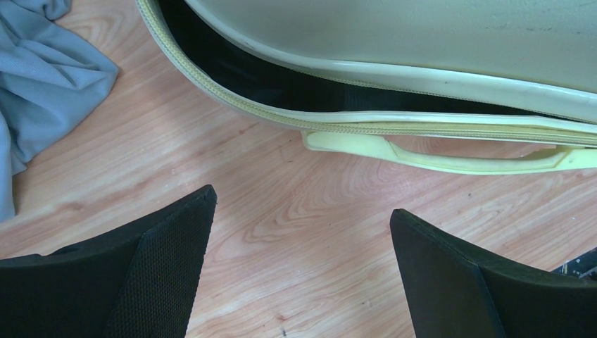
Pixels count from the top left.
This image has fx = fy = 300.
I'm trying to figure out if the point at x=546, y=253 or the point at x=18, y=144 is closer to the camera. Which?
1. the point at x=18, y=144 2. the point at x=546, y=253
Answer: 1.
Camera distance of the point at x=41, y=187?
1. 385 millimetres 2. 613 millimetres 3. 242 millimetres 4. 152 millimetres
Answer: 3.
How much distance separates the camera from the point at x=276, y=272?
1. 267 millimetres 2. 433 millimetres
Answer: 1.
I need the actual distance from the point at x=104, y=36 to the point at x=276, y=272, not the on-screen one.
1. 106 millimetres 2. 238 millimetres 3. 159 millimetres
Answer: 2.
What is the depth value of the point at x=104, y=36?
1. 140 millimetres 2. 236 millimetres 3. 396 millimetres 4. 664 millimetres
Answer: 2.
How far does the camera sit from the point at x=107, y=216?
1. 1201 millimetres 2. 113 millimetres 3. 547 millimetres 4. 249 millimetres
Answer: 4.
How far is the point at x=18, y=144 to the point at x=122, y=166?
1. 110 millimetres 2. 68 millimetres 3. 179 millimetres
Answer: 2.
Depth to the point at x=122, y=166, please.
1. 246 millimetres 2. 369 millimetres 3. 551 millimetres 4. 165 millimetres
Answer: 1.
